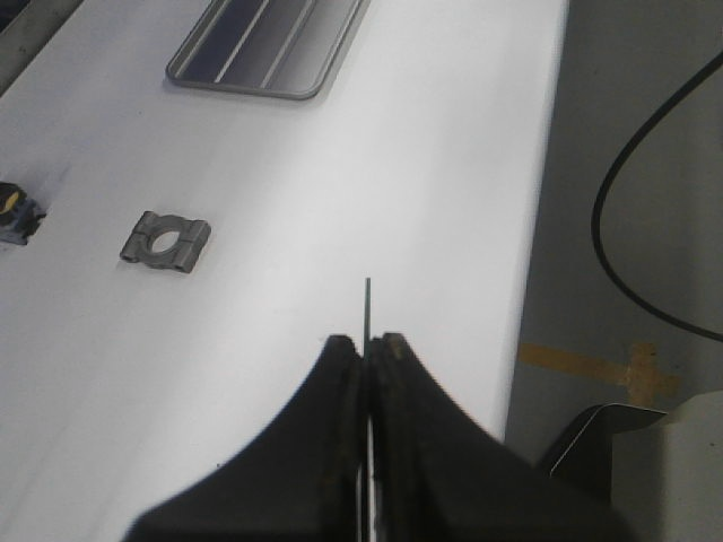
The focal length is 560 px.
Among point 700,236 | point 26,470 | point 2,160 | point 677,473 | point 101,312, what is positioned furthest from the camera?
point 700,236

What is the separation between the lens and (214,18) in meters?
0.519

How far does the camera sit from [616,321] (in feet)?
3.423

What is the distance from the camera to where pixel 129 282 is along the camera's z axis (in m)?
0.378

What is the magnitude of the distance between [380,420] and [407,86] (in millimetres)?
387

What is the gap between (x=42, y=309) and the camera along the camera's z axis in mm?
374

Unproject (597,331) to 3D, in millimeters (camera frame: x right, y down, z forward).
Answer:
(435, 155, 1038)

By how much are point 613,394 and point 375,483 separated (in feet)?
3.246

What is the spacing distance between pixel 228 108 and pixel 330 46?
0.104 meters

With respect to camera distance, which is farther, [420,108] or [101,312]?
[420,108]

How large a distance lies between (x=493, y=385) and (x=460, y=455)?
25.5 centimetres

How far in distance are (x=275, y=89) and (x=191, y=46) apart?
10.1cm

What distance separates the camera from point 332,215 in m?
0.389

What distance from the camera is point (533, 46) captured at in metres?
0.454

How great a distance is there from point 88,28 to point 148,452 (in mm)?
416

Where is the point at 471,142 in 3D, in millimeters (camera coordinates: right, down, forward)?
(80, -77, 409)

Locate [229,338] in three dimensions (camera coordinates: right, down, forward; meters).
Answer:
(-0.082, 0.056, 0.347)

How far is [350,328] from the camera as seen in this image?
0.341 m

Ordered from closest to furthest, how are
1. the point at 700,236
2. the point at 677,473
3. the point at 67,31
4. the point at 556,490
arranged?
the point at 556,490, the point at 67,31, the point at 677,473, the point at 700,236

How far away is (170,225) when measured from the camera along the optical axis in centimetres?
39.2

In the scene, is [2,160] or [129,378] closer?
[129,378]

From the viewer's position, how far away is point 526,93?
428mm

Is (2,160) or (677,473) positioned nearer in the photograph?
(2,160)
